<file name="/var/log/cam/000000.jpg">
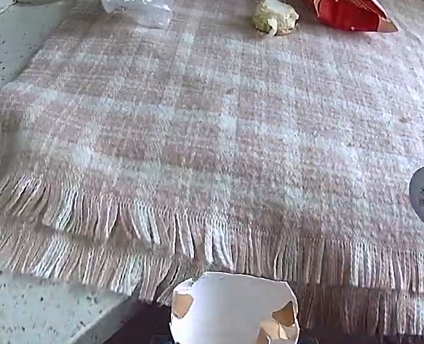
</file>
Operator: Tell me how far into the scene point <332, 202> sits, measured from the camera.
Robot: About 21.2 cm from the camera.
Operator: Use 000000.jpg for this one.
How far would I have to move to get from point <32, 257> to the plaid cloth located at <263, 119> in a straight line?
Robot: About 15.8 cm.
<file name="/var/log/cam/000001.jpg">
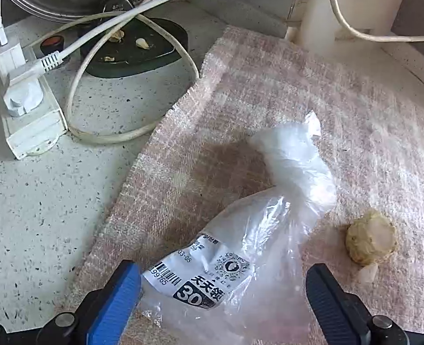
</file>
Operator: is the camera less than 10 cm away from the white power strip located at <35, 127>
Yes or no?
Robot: No.
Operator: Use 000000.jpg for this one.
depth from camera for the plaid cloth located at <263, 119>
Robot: Depth: 25.0 cm.
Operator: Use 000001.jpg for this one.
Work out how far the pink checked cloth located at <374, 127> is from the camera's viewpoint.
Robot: Roughly 25.5 cm from the viewpoint.
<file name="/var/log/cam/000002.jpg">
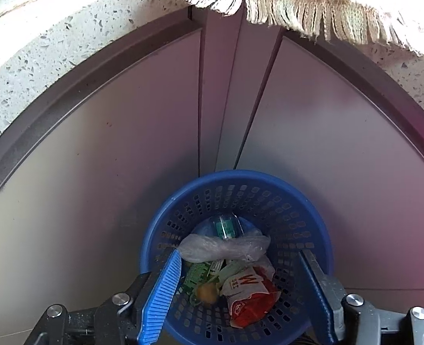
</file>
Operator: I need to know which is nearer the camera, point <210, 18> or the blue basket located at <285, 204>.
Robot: Point <210, 18> is nearer the lens.
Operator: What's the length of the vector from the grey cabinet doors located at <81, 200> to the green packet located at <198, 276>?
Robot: Looks like 27.2 cm.
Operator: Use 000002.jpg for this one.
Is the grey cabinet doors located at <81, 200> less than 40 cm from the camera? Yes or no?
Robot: Yes.
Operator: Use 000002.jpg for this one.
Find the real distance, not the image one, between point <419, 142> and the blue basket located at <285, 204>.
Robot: Just about 21.5 cm.
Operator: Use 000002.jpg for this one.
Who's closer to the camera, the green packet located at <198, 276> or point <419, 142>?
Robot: It's point <419, 142>.
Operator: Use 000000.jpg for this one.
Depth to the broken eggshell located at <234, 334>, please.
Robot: Somewhere near 11.0 cm.
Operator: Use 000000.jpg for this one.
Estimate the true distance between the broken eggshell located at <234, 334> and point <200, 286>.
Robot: Looks like 2.2 cm.
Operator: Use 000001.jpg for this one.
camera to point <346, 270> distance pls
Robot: Roughly 16.2 cm from the viewpoint.
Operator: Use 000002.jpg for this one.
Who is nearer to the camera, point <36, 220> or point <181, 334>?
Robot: Point <36, 220> is in front.
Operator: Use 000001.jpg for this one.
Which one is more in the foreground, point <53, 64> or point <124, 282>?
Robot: It looks like point <124, 282> is nearer.
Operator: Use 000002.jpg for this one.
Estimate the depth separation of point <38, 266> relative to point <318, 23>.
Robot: It's 8.6 cm deeper.
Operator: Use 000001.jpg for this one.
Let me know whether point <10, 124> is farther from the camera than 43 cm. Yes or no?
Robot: No.
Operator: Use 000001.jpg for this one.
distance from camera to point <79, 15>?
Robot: The camera is 30.7 cm from point <79, 15>.
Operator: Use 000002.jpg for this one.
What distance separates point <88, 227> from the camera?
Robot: I'd say 24.4 cm.
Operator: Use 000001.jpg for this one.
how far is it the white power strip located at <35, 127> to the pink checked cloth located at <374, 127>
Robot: I'd say 32.5 cm.
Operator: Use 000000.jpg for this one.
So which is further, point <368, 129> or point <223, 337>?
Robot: Point <368, 129> is deeper.
